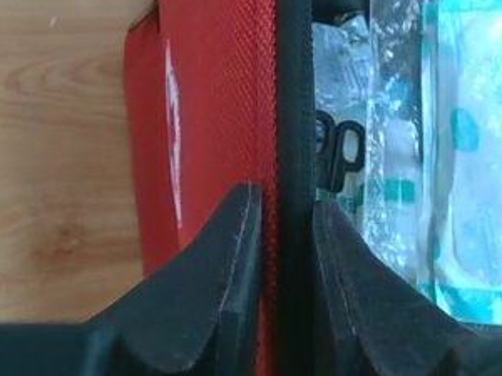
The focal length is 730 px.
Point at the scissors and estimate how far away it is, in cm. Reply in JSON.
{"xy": [337, 164], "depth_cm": 45.2}
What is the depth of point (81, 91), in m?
0.440
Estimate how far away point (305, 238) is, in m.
0.136
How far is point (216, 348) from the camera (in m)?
0.074
